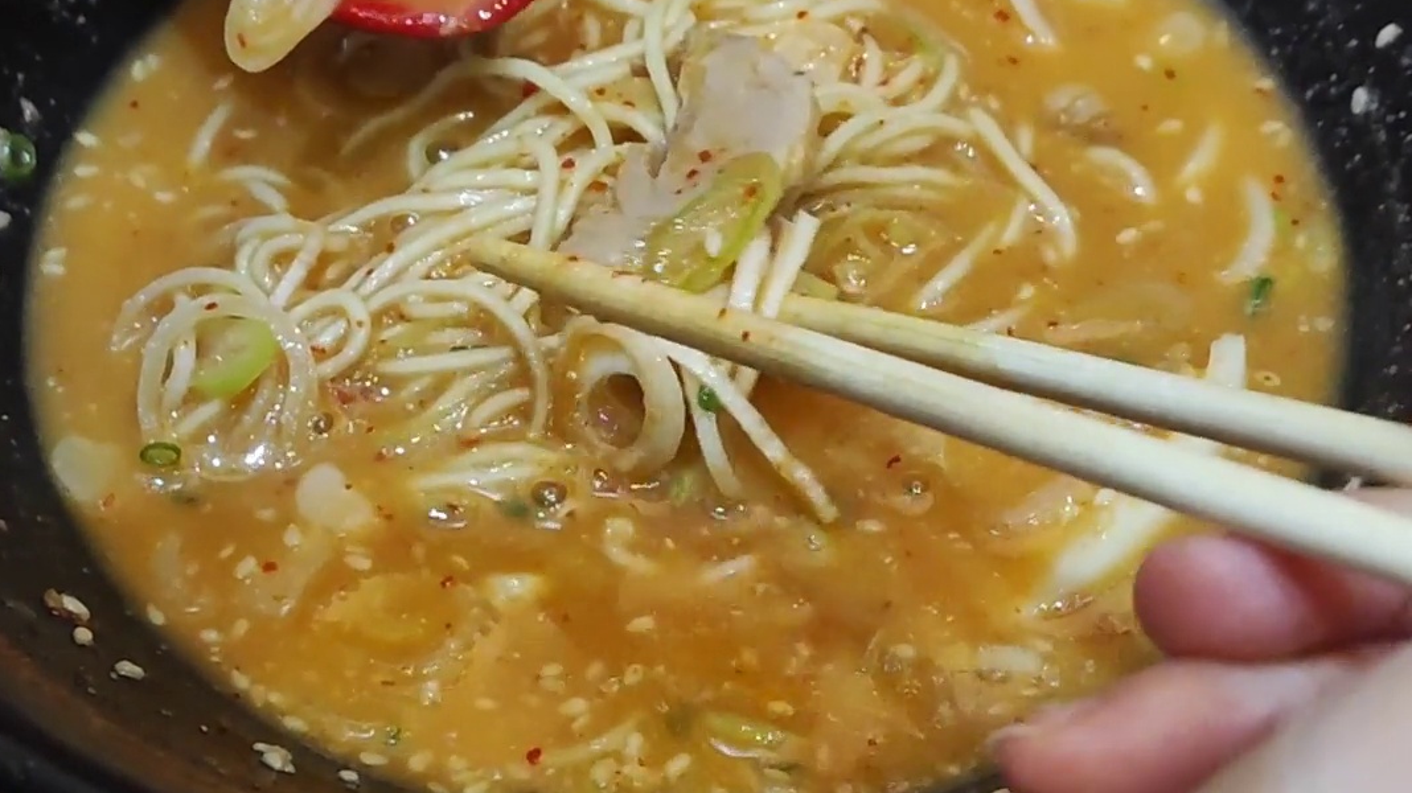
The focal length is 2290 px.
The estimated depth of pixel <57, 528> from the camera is 24.1 centimetres.
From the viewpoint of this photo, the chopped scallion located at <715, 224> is 25.4 centimetres away.
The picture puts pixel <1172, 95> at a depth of 28.7 centimetres.
